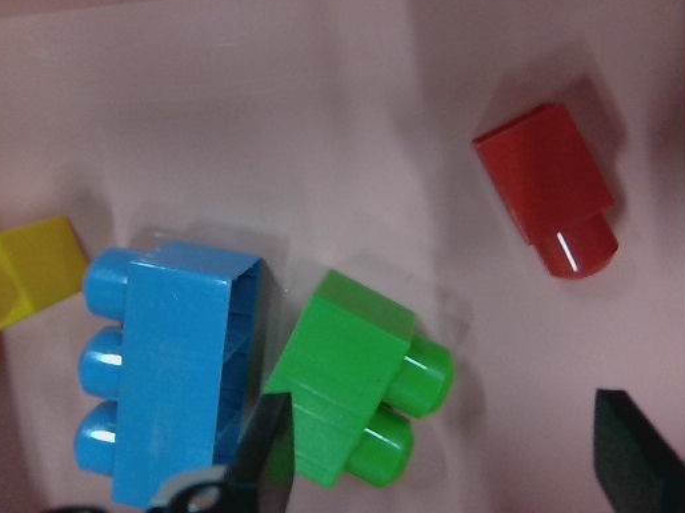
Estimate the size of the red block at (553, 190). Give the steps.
Real span ≈ 5.9 cm
Edge pixels: (516, 119), (596, 271)
Span in pixels = √((596 − 516)² + (271 − 119)²) = 172 px
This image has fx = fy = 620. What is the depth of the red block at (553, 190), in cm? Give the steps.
Depth = focal length × real span ÷ span in pixels = 620 × 5.9 ÷ 172 = 21.3 cm
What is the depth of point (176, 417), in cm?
21.9
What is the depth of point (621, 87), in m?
0.223
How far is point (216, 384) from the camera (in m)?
0.216
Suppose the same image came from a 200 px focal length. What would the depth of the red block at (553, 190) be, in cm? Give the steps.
Depth = focal length × real span ÷ span in pixels = 200 × 5.9 ÷ 172 = 6.9 cm
